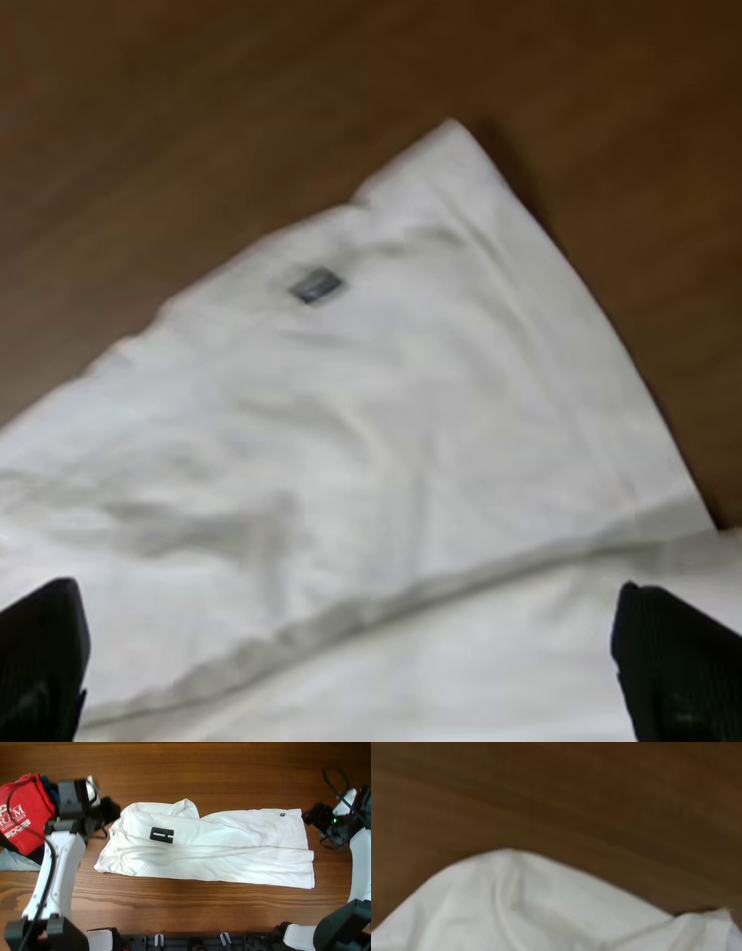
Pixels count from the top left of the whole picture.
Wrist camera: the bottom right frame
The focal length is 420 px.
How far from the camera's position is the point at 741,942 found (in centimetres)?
34.8

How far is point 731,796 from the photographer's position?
372mm

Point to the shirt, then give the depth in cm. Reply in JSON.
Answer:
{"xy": [496, 942], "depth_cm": 26.5}

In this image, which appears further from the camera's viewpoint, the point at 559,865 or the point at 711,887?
the point at 711,887

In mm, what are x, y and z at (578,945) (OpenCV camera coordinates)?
(16, 69, 287)

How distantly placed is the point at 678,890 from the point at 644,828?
0.057 m

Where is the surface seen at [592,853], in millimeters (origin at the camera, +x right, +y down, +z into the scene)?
(26, 5, 305)

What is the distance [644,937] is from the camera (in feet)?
1.016

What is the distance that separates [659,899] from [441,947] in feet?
0.547

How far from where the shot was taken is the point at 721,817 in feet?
1.191

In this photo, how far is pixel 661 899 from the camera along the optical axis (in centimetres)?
32.2

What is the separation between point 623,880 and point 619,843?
0.027 metres

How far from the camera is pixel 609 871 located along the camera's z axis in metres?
0.308

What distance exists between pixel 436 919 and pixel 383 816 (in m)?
0.068

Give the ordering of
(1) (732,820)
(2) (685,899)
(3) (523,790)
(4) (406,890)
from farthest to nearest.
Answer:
(1) (732,820) → (2) (685,899) → (3) (523,790) → (4) (406,890)

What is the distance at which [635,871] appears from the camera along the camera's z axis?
31.7 centimetres

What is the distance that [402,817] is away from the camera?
25.7 cm

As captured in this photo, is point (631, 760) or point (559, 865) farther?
point (631, 760)
